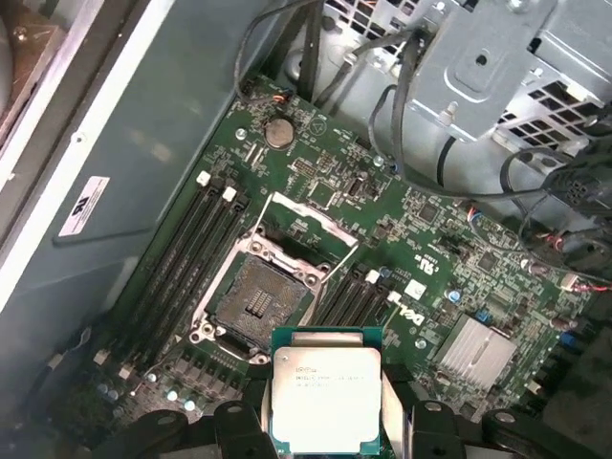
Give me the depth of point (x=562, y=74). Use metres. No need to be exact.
It's 0.20 m away.
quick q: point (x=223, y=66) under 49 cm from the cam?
Yes.
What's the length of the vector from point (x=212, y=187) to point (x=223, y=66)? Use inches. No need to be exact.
~3 in
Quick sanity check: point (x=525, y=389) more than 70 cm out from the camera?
No.
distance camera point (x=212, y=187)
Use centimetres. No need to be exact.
Approximately 26 cm.
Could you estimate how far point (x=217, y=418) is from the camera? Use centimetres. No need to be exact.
The depth is 10 cm.
